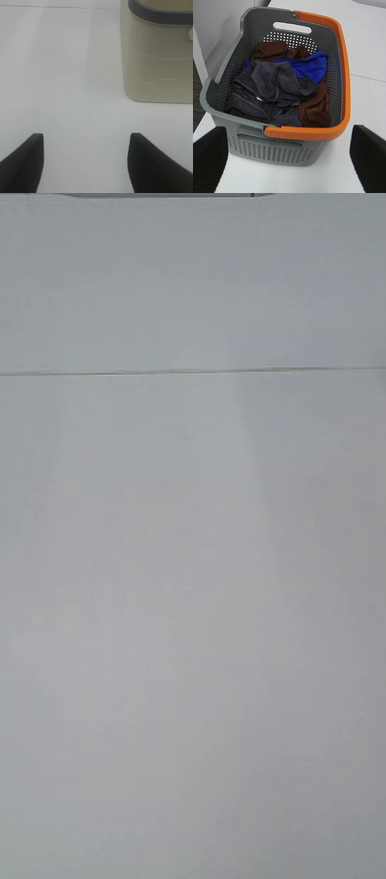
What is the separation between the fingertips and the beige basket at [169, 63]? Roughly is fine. About 267 millimeters
